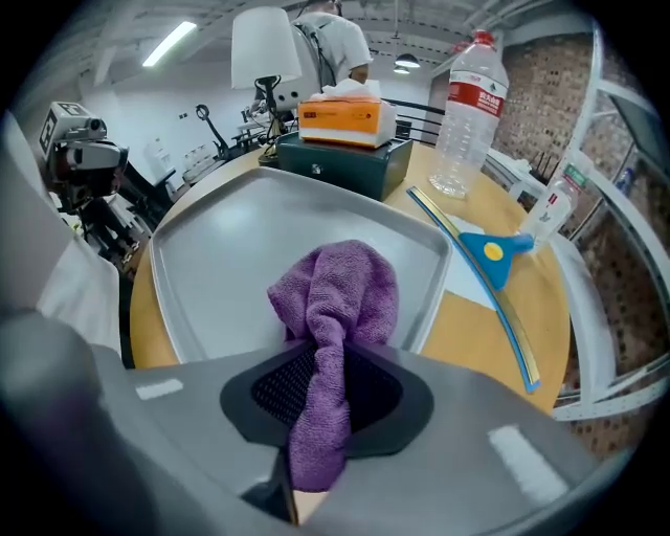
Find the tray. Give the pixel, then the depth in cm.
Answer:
(231, 241), 18.9 cm

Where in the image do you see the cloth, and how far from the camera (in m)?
(336, 293), 0.107 m

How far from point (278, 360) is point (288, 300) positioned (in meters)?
0.047

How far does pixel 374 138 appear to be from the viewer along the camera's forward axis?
203mm

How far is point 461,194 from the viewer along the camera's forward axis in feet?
0.872

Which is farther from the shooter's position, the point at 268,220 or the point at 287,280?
the point at 268,220

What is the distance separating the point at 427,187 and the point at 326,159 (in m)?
0.219

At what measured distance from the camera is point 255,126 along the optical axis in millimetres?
1638

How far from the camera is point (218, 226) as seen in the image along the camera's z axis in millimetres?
210

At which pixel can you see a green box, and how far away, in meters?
(340,158), 0.223 meters

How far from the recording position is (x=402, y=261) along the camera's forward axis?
16.1 centimetres

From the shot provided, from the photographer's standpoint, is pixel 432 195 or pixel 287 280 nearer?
pixel 287 280

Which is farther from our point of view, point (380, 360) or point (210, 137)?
point (210, 137)

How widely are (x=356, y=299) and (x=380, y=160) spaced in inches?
7.67

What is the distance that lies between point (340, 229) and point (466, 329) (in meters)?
0.177

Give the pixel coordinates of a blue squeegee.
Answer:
[492,255]

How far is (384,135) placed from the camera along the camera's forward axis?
8.62 inches

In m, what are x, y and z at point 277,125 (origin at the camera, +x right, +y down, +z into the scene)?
(-0.136, -0.340, 0.307)

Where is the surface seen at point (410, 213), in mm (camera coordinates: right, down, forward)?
(125, -78, 231)

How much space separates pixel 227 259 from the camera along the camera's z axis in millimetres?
172

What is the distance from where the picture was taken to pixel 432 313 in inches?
4.43

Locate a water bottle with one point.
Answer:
[466,99]
